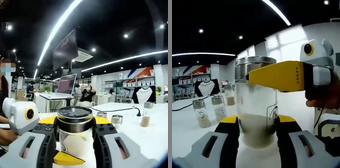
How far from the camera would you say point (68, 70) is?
2.05 metres
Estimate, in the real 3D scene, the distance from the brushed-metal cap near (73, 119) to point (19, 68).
6.96 metres
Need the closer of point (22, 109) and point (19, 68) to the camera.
point (22, 109)
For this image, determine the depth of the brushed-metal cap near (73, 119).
0.08 metres
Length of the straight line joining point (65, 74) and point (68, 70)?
0.15 metres
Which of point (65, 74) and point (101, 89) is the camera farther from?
point (101, 89)
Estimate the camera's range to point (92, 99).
2.46 metres
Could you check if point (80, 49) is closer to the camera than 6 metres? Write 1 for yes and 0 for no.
1
